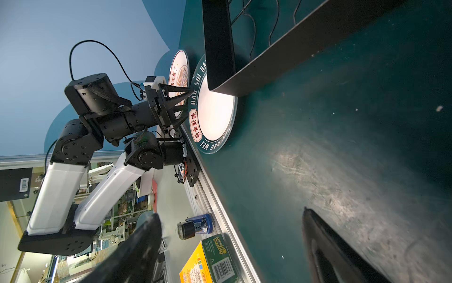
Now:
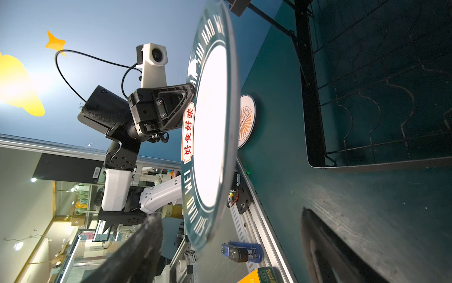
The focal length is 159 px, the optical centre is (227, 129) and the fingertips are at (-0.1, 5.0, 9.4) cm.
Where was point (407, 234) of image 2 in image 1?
[339, 151]
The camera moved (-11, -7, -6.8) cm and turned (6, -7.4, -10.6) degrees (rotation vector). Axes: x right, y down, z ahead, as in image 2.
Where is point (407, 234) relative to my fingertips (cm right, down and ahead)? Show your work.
In image 1: (339, 151)
Lens distortion: small
Without the rotation = (339, 151) rotated by (-6, 7.4, 10.6) degrees = (368, 197)
Disparity in x = 368 - 407 = -39 px
Pixels from centre = 368 - 227 = 141 px
Depth = (focal length · move right - pixels from centre · move ahead) / disparity = (159 · (-11) - 141 · (-6.8)) / (-39) = (-1749 - (-958.8)) / (-39) = -790.2 / (-39) = 20.3 cm
Right of the camera ≈ 23.0 cm
Down from the camera ≈ 12.7 cm
From the fingertips = (right, down, depth) - fingertips = (23.0, 12.7, 20.3) - (-0.1, 5.0, 9.4) = (23.1, 7.7, 10.9) cm
Is that point where the fingertips would close? no
